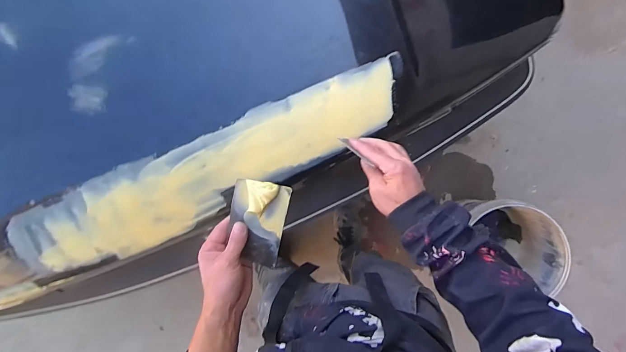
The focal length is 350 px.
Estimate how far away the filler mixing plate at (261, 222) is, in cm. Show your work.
Endpoints: (266, 181), (248, 260)
Real size ≈ 10.7 cm
Size in pixels = sqrt((266 - 248)^2 + (260 - 181)^2) = 81 px
Depth = focal length * real size / size in pixels = 350 * 10.7 / 81 = 46.2 cm
